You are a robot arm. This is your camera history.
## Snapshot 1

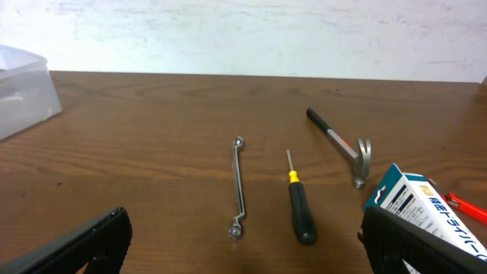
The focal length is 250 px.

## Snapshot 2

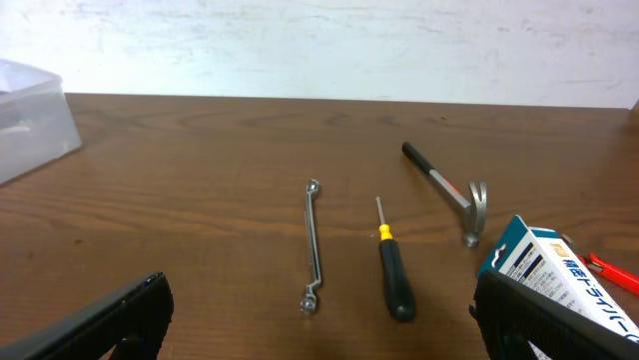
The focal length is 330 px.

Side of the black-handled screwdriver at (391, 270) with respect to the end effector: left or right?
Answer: Right.
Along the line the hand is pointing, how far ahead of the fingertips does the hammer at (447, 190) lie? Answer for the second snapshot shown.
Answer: Around 10.1 inches.
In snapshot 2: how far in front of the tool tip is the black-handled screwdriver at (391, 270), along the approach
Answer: Around 5.7 inches.
